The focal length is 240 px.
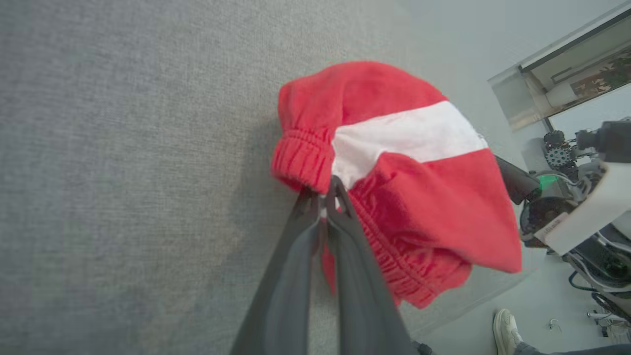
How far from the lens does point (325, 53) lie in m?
0.198

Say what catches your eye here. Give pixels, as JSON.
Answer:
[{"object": "red shorts", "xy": [424, 212]}]

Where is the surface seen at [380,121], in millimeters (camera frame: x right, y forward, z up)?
(37, 135, 27)

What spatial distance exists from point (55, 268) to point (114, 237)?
21 mm

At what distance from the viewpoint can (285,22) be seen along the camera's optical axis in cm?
18.1

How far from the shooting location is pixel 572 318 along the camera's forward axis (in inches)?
50.86

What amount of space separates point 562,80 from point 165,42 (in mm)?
4302

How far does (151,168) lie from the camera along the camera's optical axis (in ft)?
0.354

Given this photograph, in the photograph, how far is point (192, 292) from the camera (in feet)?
0.353

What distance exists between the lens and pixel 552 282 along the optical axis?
50.96 inches

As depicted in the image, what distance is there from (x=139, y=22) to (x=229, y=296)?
0.148 meters

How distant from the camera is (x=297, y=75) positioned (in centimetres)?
17.3

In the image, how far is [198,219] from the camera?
11.5cm

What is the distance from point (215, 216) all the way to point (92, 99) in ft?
0.245

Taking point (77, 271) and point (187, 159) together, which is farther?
point (187, 159)

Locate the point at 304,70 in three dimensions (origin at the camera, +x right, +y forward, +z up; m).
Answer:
(-0.008, 0.178, 0.074)

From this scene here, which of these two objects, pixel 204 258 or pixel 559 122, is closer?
pixel 204 258
